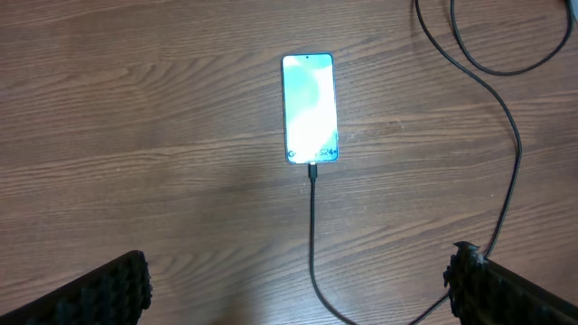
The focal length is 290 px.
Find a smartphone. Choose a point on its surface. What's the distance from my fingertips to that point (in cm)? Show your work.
Where the fingertips would meet: at (286, 267), depth ≈ 9.5 cm
Smartphone: at (310, 103), depth ≈ 42.6 cm
Ahead = object depth - fingertip depth = 42.6 - 9.5 = 33.1 cm
Right of the fingertips ≈ 3.1 cm
Down from the fingertips ≈ -12.0 cm
Distance = sqrt(ahead^2 + right^2 + down^2) = sqrt(33.1^2 + 3.1^2 + (-12.0)^2) = 35.3 cm
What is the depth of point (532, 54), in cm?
44.4
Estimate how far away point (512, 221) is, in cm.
44.6
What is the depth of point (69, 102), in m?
0.421
